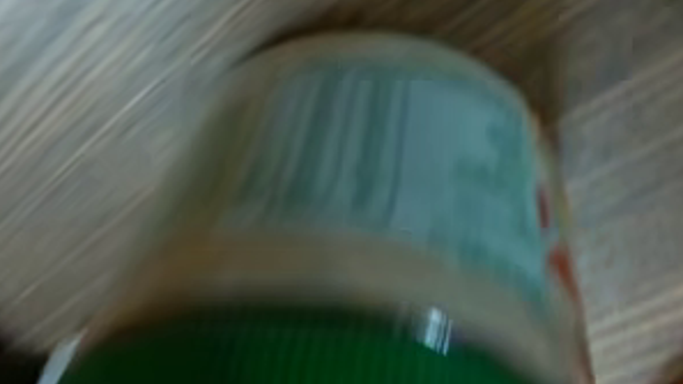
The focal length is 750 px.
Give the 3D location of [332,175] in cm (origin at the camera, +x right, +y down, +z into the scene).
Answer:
(-0.1, -0.2, 8.7)

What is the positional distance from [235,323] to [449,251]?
2.4cm

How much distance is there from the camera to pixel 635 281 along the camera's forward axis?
147 millimetres

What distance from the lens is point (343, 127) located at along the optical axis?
0.310 ft

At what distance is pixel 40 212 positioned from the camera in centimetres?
16.0

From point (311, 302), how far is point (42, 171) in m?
0.100

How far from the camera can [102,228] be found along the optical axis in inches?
6.29

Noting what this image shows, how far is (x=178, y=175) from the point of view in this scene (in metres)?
0.108

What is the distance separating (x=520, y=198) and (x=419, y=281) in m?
0.025

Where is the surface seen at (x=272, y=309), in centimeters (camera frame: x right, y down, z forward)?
(-0.7, 1.1, 7.2)

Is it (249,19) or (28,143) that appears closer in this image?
(249,19)

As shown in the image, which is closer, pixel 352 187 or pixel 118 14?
pixel 352 187

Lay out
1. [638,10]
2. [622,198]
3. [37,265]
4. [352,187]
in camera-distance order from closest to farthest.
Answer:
[352,187] < [638,10] < [622,198] < [37,265]

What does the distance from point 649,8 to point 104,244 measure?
11.7cm

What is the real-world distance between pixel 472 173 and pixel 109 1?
2.82 inches

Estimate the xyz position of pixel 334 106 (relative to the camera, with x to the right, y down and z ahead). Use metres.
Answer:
(-0.001, -0.011, 0.098)

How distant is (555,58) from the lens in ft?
0.394

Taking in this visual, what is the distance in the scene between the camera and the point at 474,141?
0.097 m

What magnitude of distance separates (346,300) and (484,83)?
52mm

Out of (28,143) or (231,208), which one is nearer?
(231,208)

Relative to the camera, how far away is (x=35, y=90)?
5.49 inches

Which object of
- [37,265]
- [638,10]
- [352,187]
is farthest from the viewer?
[37,265]

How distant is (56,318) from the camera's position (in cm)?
18.2
